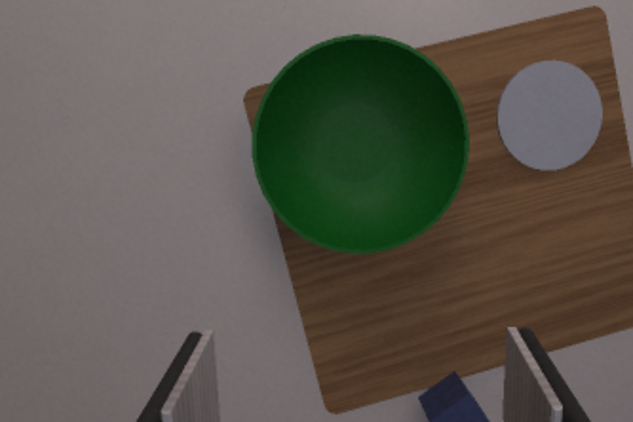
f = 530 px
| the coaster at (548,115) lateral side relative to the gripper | Right. |
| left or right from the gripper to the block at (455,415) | Right. |
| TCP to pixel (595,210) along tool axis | 349 mm. |
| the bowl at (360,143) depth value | 419 mm. |
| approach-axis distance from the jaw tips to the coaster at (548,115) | 348 mm. |
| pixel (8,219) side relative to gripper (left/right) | Left. |
